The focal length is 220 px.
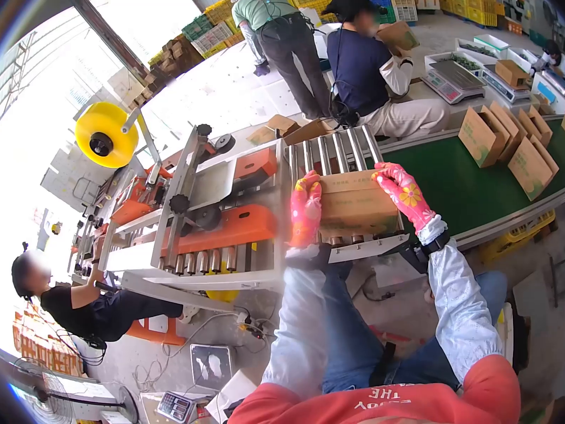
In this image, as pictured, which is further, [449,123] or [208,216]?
[449,123]

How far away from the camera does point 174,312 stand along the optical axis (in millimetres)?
1085

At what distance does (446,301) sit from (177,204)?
2.154ft

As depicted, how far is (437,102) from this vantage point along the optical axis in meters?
0.722

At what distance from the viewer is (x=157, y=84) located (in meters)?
2.333

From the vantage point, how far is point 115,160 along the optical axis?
437 mm

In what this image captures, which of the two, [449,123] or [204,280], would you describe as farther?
[449,123]

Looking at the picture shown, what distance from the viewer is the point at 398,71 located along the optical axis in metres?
0.726

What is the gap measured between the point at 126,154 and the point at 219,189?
0.282 m

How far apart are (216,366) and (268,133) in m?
1.393

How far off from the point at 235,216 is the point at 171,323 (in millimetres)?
1035

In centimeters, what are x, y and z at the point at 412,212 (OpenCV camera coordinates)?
(23.9, 0.1, 34.9)

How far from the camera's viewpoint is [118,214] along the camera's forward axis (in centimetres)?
65.0

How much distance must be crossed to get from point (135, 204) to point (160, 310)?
0.690m

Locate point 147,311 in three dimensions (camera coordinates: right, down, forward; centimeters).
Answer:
(-72.6, 52.1, 89.3)

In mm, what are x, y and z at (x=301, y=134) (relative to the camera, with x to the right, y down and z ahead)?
(104, -427, 1140)

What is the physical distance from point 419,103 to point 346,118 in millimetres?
394

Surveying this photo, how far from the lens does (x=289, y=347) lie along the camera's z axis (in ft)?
1.071

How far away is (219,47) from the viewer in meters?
2.266

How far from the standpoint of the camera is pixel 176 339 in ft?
3.651
